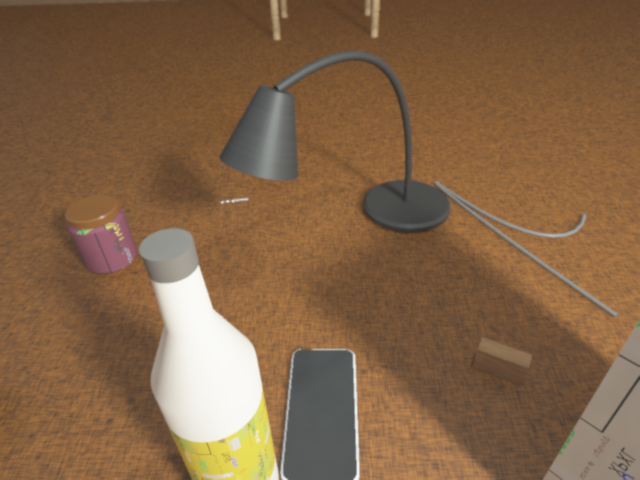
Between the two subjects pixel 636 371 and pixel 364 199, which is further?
pixel 364 199

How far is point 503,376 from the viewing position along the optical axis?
523 mm

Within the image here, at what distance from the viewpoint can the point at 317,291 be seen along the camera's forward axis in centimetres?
64.9

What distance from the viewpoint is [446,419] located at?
0.488 m

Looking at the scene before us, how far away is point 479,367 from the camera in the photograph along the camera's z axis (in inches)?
20.99

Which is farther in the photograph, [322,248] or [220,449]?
[322,248]

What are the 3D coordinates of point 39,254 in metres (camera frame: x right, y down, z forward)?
(-0.461, 0.024, 0.736)

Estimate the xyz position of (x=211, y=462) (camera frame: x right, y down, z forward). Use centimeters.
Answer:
(-8.2, 16.8, 33.9)

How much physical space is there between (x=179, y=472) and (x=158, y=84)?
1222 millimetres

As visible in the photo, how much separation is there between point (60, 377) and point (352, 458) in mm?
366

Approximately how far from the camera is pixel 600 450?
0.318 meters

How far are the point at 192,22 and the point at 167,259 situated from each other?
2100mm

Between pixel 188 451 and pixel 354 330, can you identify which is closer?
pixel 188 451

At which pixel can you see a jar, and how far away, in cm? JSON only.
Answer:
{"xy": [101, 234], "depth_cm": 64.6}

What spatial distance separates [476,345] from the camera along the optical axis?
0.564m

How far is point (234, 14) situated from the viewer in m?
2.133

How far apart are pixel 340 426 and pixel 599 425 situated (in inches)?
9.82

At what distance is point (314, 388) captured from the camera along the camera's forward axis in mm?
514
